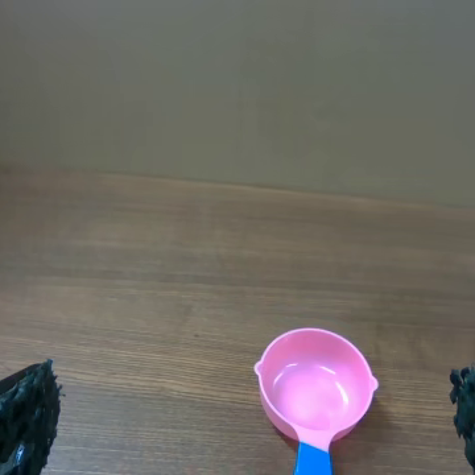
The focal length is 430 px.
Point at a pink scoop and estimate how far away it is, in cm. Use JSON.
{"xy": [317, 381], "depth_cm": 30.4}
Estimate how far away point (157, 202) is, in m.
0.553
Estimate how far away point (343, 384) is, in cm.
29.6
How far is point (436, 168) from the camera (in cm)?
60.3
